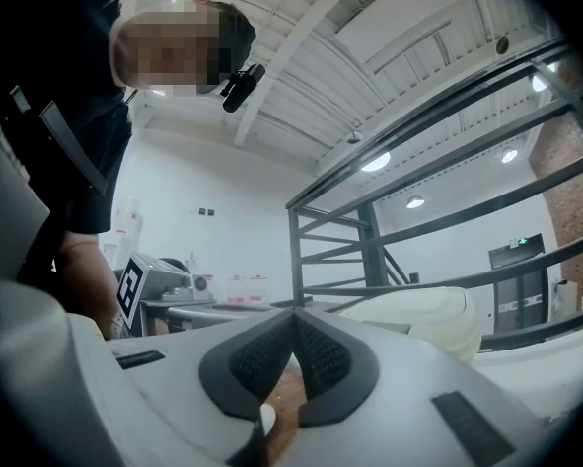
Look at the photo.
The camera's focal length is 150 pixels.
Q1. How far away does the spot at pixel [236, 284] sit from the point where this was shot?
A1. Approx. 2117mm.

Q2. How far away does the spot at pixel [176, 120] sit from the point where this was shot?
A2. Approx. 2146mm.

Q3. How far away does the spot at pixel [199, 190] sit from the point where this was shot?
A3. Approx. 2254mm.

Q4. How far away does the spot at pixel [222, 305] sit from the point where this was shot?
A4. Approx. 174mm.

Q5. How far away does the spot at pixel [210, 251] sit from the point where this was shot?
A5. Approx. 2110mm.

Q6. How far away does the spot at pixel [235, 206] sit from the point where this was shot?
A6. Approx. 2508mm.

